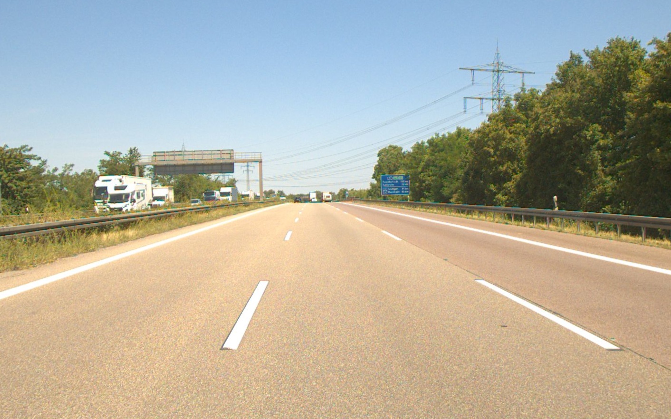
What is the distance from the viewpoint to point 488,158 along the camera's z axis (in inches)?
2280

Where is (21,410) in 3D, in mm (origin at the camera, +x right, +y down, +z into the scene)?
(-2203, 1343, 5449)

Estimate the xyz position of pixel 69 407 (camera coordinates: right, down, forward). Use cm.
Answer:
(-189, 134, 552)

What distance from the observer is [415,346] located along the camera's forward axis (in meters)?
7.72

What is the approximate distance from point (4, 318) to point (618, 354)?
23.8 feet

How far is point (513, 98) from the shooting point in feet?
199

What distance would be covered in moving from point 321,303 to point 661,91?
76.6 feet

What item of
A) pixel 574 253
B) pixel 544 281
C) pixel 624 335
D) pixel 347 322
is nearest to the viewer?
pixel 624 335

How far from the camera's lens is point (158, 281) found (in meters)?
13.6

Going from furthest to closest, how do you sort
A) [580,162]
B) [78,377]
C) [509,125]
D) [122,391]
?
[509,125] > [580,162] > [78,377] > [122,391]

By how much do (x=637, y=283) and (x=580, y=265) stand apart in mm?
3269

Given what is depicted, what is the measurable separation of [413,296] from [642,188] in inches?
903

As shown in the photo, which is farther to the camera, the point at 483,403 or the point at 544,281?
the point at 544,281

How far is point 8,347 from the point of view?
761 cm

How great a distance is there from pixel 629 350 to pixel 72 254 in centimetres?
1587

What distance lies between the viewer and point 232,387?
20.1ft

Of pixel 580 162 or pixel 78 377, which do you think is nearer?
pixel 78 377

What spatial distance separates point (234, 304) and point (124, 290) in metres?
2.47

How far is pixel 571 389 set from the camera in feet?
19.8

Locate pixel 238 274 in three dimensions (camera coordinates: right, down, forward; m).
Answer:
(-1.83, 1.18, 14.59)

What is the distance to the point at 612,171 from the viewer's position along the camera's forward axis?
32.0 meters

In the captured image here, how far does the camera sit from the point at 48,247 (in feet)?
60.4

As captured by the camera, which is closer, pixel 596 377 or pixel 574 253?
pixel 596 377
